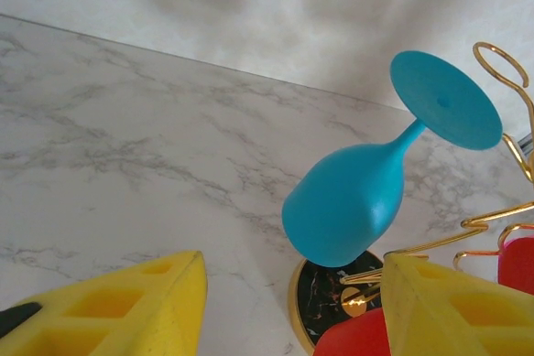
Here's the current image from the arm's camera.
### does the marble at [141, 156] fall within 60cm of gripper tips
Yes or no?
Yes.

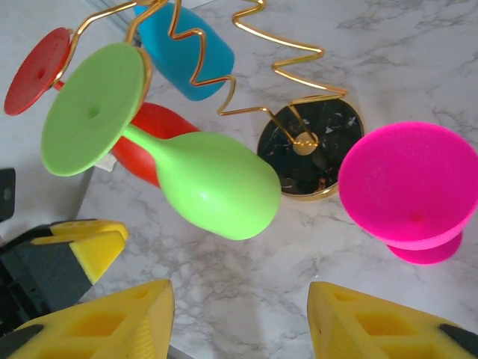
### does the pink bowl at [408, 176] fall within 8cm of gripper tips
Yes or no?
No.

